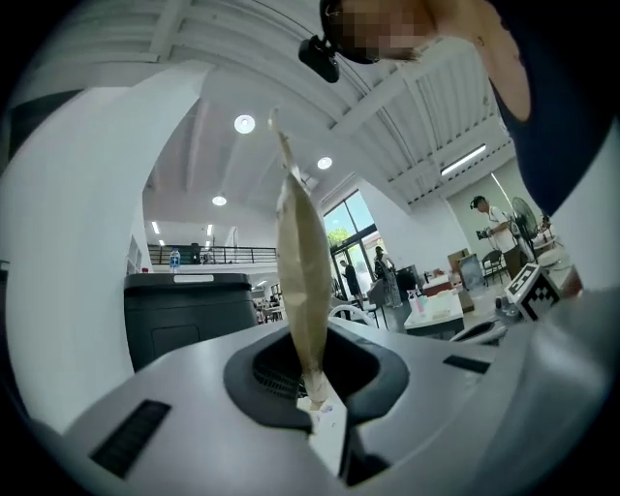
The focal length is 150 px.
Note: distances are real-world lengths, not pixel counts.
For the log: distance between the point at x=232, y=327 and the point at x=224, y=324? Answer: Just about 3.4 cm.
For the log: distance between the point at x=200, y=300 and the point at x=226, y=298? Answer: Just about 10.5 cm.
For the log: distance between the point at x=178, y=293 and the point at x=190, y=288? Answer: Just about 4.1 cm.
